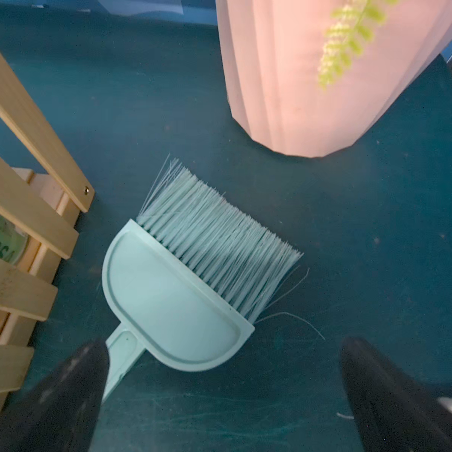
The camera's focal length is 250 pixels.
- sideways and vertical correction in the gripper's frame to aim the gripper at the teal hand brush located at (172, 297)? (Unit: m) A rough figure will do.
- Left: 0.04 m; down: 0.04 m.
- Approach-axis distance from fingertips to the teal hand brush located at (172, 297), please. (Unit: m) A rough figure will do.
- 0.07 m.
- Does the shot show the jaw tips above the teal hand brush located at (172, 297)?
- No.
